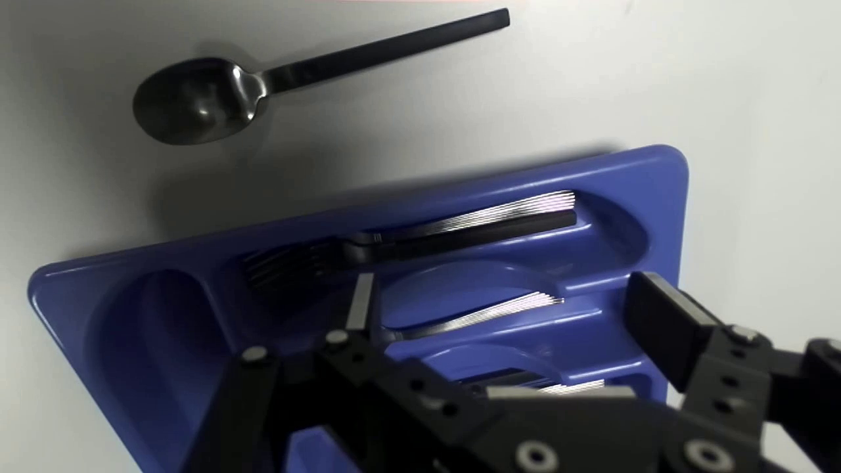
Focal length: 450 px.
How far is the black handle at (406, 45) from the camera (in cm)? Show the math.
True span ~ 12.7 cm
Endpoints: (270, 81), (509, 19)
Span in the image = sqrt((509 - 270)**2 + (81 - 19)**2) = 247 px
Distance = focal length * true span / span in the image = 450 * 12.7 / 247 = 23.1 cm
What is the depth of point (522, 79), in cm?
24.8
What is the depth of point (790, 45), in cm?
25.2
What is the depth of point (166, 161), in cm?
25.1
